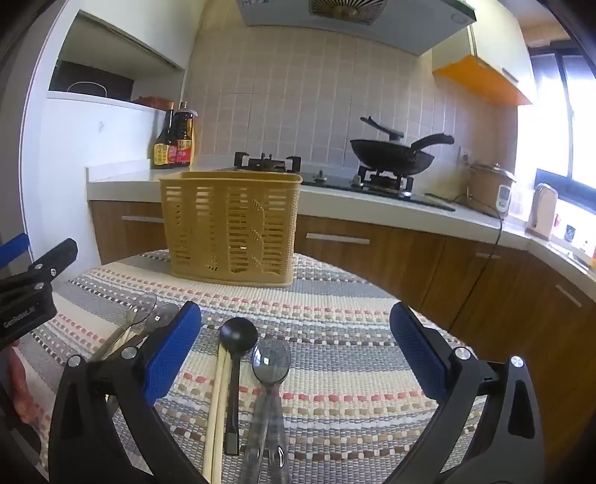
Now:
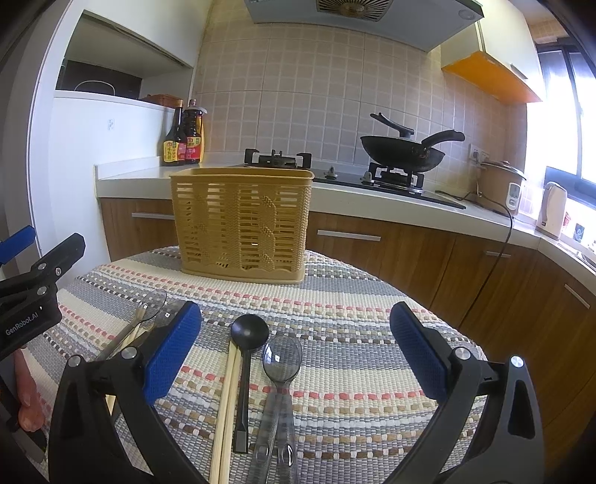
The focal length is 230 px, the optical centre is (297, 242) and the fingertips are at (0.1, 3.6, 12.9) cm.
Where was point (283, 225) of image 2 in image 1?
[271, 228]
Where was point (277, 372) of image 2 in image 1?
[266, 374]
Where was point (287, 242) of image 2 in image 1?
[275, 246]
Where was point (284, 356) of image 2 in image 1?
[273, 358]
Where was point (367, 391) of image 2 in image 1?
[356, 393]
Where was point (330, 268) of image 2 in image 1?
[318, 271]
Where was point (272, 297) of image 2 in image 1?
[261, 300]
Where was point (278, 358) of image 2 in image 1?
[267, 360]
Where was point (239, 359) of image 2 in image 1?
[228, 361]
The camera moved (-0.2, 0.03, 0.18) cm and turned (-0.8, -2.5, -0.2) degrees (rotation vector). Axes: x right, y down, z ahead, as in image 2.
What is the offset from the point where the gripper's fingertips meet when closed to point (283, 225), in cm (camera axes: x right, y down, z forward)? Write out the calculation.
Same point in image 1: (271, 228)
Lens distortion: small
With the camera's turn undone = (271, 228) rotated by (0.8, 2.5, 0.2) degrees = (281, 225)
Disparity in x = 281 - 283 = -2 px, too small to triangulate
Estimated depth ≈ 27.9 cm
Right of the camera = (x - centre x) * depth / focal length = (283 - 297) * 27.9 / 230 = -1.7 cm
Down from the camera = (y - centre y) * depth / focal length = (225 - 242) * 27.9 / 230 = -2.1 cm
Offset = (right, down, depth) - fingertips = (-1.7, -2.1, 27.9) - (0.1, 3.6, 12.9) = (-1.8, -5.7, 15.0) cm
Between the fingers? no
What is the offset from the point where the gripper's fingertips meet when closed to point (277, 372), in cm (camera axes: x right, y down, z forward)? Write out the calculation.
Same point in image 1: (266, 374)
Lens distortion: too large to triangulate
Estimated depth ≈ 17.3 cm
Right of the camera ≈ -1.7 cm
Down from the camera ≈ 11.1 cm
Offset = (right, down, depth) - fingertips = (-1.7, 11.1, 17.3) - (0.1, 3.6, 12.9) = (-1.8, 7.5, 4.4) cm
Between the fingers? no
